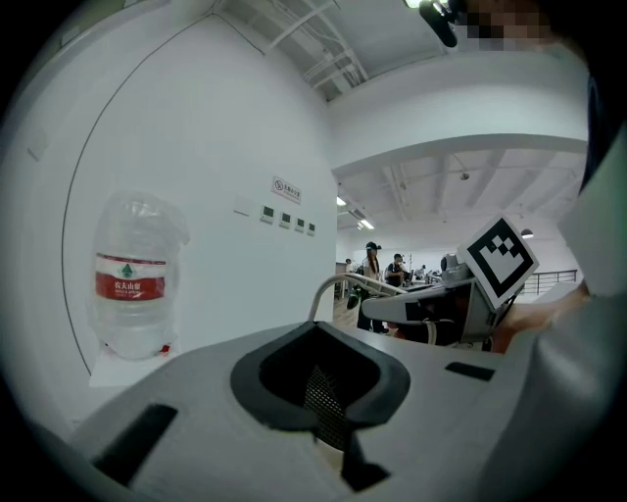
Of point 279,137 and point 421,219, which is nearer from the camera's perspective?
point 279,137

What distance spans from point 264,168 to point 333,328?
952 millimetres

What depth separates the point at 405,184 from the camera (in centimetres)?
310.3

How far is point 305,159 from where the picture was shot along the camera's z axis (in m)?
1.11

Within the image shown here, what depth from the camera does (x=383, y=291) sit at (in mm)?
172

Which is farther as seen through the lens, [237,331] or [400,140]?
[400,140]

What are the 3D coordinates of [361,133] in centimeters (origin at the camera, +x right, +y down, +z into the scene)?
(51.1, -119.0, 123.3)

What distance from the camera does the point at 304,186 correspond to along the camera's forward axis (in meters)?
1.09

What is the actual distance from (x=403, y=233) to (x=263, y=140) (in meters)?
5.01

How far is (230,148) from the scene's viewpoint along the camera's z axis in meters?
0.64

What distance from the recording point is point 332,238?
4.495 feet

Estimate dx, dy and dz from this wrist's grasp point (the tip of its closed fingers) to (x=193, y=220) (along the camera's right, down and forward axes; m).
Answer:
(-0.510, -0.182, 0.413)

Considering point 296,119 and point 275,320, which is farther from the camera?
point 296,119

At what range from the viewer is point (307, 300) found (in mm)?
1065

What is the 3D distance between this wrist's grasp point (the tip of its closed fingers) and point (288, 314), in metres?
0.90

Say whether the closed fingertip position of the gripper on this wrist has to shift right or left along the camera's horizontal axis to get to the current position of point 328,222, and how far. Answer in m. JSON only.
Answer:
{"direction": "right", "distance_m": 0.147}

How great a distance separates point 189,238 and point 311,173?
1061 millimetres

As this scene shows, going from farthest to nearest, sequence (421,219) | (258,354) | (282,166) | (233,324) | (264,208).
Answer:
(421,219)
(282,166)
(264,208)
(233,324)
(258,354)

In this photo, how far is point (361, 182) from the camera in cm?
343.1

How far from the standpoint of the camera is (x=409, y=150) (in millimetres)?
981

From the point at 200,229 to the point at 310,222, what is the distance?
2.481 ft

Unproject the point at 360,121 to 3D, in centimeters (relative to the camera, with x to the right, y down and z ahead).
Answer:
(52.5, -141.1, 126.3)

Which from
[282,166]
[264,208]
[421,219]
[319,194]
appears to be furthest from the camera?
[421,219]

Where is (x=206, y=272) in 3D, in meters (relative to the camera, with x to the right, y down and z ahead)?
(-0.460, 0.095, 0.561)

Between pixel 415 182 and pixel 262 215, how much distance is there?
378.8 centimetres

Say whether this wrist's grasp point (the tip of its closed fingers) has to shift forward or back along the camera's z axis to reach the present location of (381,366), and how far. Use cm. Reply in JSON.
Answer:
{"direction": "back", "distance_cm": 5.7}

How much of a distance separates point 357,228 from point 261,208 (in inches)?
180.06
